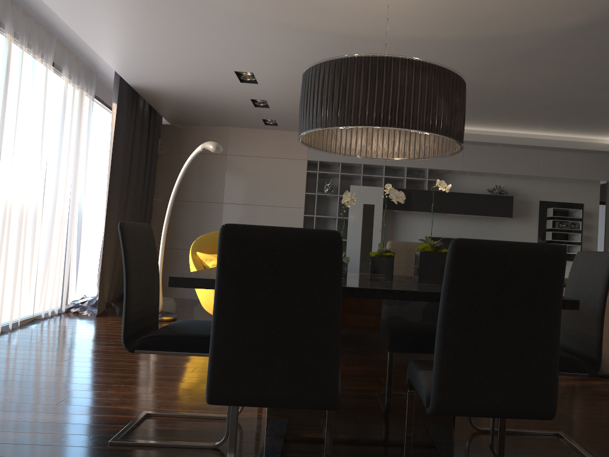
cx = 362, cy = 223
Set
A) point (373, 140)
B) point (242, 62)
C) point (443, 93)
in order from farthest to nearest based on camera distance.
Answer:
point (242, 62) > point (373, 140) > point (443, 93)

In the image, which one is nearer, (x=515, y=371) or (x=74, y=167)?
(x=515, y=371)

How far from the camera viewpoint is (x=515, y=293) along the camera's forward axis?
1623 mm

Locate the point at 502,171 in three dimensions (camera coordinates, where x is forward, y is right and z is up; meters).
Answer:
(7.71, 2.07, 0.77)

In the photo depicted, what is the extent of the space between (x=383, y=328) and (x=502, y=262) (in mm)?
1009

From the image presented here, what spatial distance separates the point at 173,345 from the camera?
2.27 m

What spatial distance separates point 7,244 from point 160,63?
206 cm

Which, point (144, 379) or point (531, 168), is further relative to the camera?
point (531, 168)

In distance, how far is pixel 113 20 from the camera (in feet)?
13.0

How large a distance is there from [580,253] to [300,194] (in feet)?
17.3

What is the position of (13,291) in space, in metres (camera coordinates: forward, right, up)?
(4.45, -2.97, -0.58)

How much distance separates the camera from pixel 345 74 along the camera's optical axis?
221 cm

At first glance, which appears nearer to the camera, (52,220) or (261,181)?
(52,220)

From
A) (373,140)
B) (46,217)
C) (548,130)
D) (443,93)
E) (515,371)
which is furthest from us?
(548,130)

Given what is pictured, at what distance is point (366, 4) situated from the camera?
3437mm

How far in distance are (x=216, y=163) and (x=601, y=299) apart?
616cm

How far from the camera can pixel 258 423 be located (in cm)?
262

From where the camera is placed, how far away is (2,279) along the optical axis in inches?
169

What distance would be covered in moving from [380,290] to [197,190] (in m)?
6.06

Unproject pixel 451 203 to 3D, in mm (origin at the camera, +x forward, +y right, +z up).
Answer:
(7653, 1312, 285)

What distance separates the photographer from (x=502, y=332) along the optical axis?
1635 mm

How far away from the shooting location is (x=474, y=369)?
64.3 inches

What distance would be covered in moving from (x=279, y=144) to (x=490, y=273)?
20.6 ft
